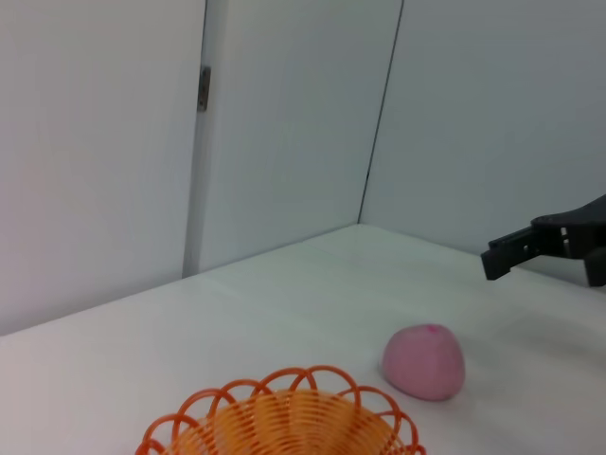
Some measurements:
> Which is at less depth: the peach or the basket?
The basket
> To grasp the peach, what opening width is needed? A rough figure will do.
7 centimetres
